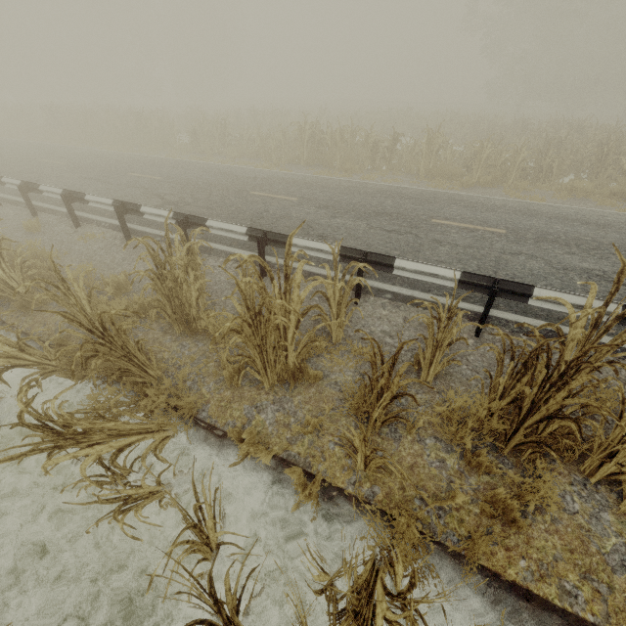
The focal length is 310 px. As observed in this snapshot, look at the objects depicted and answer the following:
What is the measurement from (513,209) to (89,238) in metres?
11.7

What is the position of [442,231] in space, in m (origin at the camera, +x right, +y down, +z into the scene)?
(3.21, -2.03, 7.76)

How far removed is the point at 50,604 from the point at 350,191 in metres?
11.0

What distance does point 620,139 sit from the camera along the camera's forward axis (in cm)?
1489

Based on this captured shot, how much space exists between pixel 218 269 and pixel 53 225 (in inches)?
228

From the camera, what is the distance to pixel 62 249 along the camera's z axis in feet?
24.6

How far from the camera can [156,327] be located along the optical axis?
5.15m

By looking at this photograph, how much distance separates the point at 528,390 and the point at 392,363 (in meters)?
1.23

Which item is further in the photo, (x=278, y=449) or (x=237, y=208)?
(x=237, y=208)

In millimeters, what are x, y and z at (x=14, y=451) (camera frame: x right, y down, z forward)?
(-4054, 1878, 4246)

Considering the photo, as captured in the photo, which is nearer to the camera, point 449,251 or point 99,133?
point 449,251

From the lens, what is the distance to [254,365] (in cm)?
396

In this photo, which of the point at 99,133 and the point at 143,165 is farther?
the point at 99,133

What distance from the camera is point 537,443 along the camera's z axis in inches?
118

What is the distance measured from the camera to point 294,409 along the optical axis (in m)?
3.89

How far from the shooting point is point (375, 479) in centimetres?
328

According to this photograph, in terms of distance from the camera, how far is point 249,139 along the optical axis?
1769cm

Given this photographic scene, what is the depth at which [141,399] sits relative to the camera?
4.23 meters

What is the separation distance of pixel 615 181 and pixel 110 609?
56.0ft

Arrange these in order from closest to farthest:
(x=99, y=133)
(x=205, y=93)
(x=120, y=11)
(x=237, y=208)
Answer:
(x=237, y=208)
(x=99, y=133)
(x=120, y=11)
(x=205, y=93)

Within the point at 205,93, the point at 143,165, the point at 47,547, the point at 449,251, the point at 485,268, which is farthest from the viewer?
the point at 205,93
